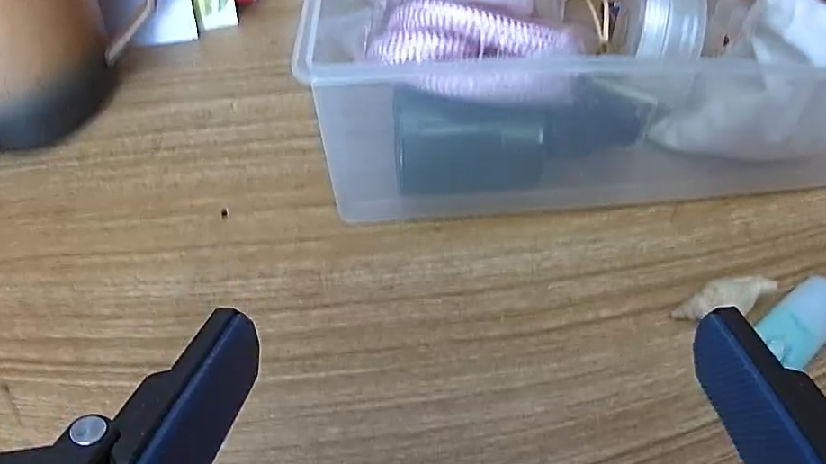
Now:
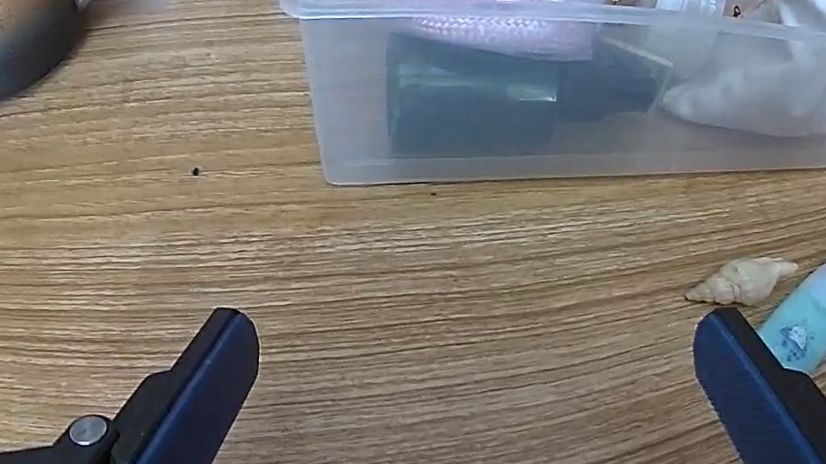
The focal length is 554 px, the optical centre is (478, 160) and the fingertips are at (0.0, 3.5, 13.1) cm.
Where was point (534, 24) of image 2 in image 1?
[517, 78]
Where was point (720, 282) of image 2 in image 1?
[701, 301]
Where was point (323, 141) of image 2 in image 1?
[336, 185]
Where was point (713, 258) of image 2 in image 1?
[696, 279]
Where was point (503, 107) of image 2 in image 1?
[496, 149]
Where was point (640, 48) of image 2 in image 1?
[625, 87]
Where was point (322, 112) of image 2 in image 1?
[334, 160]
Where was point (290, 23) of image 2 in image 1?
[303, 80]
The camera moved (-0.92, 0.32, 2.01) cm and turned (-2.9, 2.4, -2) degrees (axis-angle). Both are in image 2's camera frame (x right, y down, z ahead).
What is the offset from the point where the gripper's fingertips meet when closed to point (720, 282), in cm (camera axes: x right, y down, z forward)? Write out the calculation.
Match in image 1: (701, 301)
Lens distortion: large, but it has little effect on this depth
With the camera's turn undone = (701, 301) rotated by (2.9, -2.4, 2) degrees = (668, 277)
Parallax in x = 668 - 720 = -52 px
Pixels from centre = 668 - 478 = 190 px
Depth = (focal length · move right - pixels from centre · move ahead) / parallax = (554 · (-0.92) - 190 · 2.01) / (-52) = (-509.68 - 381.9) / (-52) = -891.58 / (-52) = 17.1 cm
Right of the camera ≈ 8.2 cm
Down from the camera ≈ 4.1 cm
From the fingertips = (right, down, depth) - fingertips = (8.2, 4.1, 17.1) - (0.0, 3.5, 13.1) = (8.2, 0.6, 4.0) cm
Between the fingers? no
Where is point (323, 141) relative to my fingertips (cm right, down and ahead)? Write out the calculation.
Match in image 1: (336, 185)
Lens distortion: too large to triangulate
Depth by eye ≈ 16.2 cm
Right of the camera ≈ -4.7 cm
Down from the camera ≈ -0.6 cm
From the fingertips = (right, down, depth) - fingertips = (-4.7, -0.6, 16.2) - (0.0, 3.5, 13.1) = (-4.7, -4.1, 3.1) cm
Between the fingers? no
